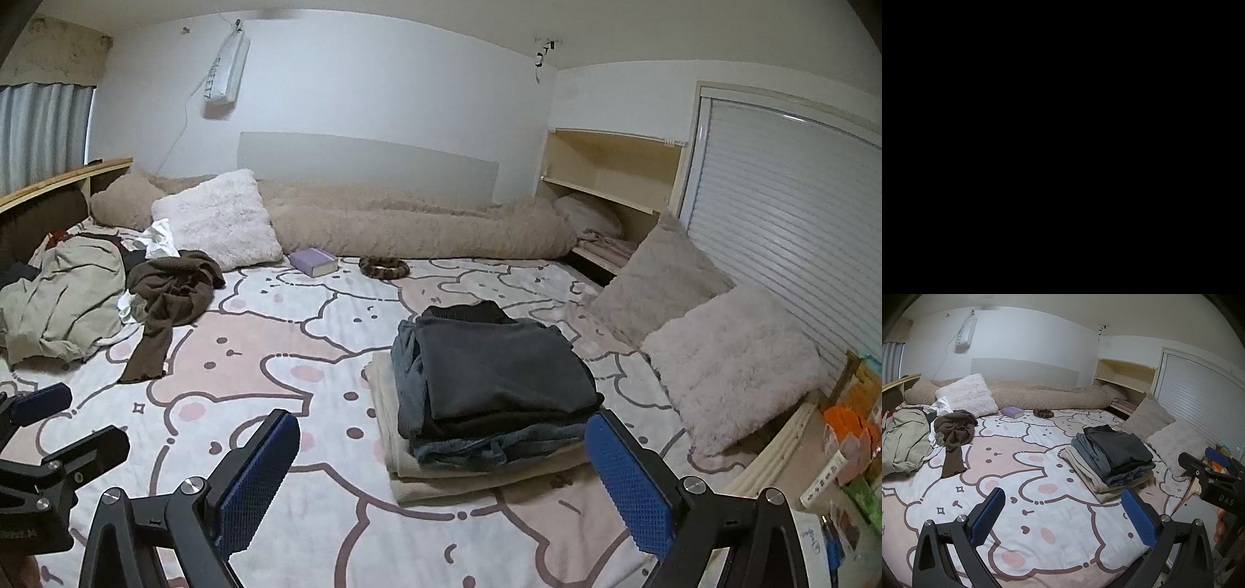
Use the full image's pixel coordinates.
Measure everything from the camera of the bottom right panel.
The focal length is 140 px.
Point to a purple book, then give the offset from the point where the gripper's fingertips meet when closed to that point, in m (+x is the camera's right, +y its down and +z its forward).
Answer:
[1012, 412], offset (-0.328, -0.278, 0.742)

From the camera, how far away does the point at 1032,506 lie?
34.2 centimetres

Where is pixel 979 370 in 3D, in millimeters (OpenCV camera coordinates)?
(-730, -695, 941)

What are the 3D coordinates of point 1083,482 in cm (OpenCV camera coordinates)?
(7.7, 11.8, 47.0)

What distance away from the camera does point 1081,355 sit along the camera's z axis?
4.305 feet

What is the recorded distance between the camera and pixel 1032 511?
32.7 centimetres

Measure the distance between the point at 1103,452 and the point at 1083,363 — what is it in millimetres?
1394

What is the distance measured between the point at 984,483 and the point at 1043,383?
1099 millimetres

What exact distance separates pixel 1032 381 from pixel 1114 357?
3.045ft

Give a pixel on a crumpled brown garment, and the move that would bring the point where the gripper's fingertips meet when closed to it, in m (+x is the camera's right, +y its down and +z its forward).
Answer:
[955,434], offset (-0.463, -0.096, 0.341)

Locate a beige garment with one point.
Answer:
(903, 436)

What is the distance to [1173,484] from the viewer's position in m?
0.497

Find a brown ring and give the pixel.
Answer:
[1043, 413]

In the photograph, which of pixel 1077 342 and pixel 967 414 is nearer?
pixel 967 414

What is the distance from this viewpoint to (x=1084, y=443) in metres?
0.506

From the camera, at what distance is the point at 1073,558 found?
8.99 inches

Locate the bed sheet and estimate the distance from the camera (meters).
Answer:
[1023,465], 0.485 meters

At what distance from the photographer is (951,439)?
0.451 m

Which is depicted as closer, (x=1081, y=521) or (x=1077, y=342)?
(x=1081, y=521)

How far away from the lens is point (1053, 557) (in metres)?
0.224

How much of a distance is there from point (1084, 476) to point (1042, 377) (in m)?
1.184

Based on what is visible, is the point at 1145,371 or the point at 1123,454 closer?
the point at 1123,454
